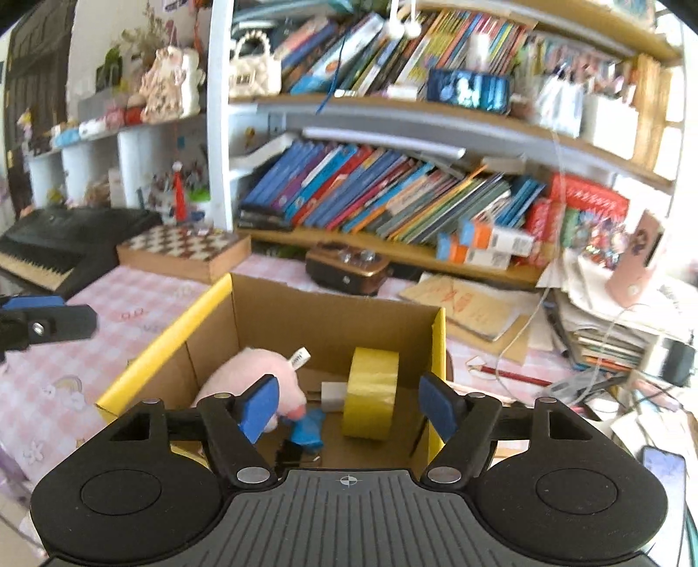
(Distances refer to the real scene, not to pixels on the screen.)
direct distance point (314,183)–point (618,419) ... 67.6 cm.
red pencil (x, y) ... (511,375)
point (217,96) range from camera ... 51.0 cm.
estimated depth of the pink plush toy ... 26.7 cm.
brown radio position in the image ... (345,266)
